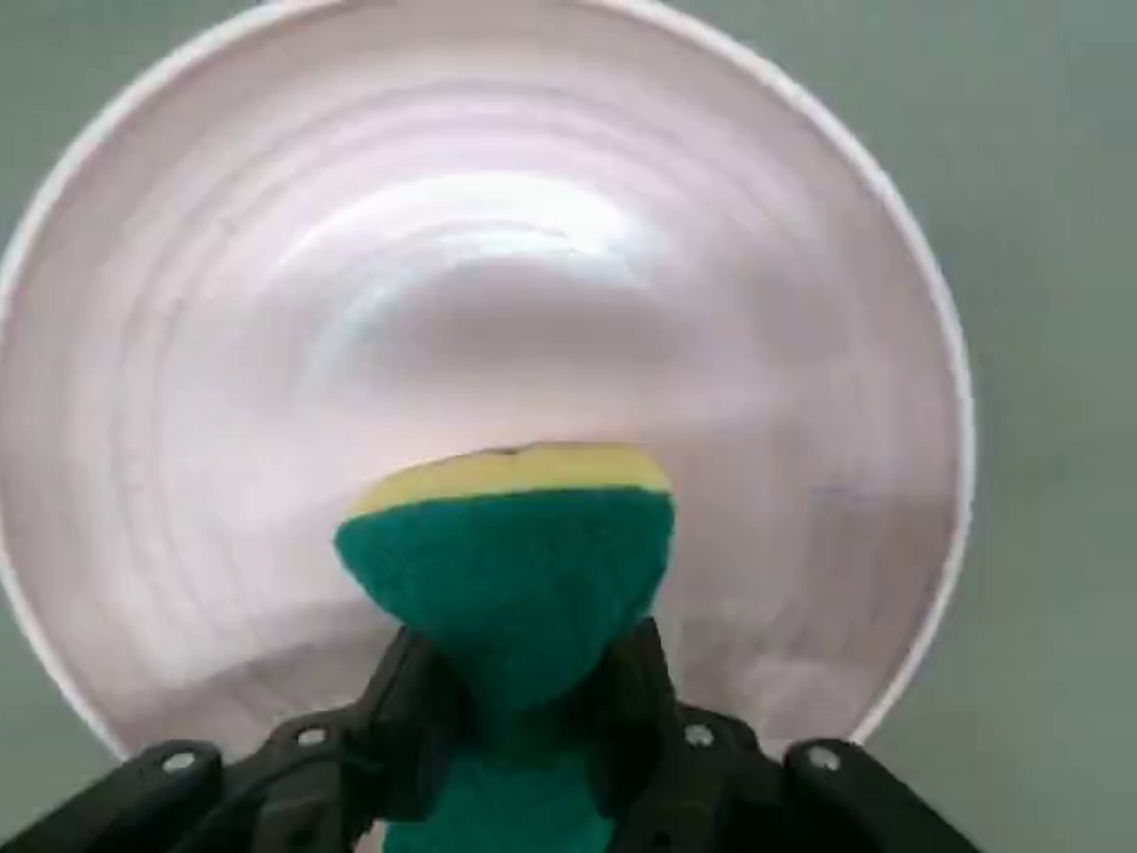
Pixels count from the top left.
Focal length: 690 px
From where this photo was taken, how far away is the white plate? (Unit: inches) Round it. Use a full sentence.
In this image, the depth of the white plate is roughly 6 in.
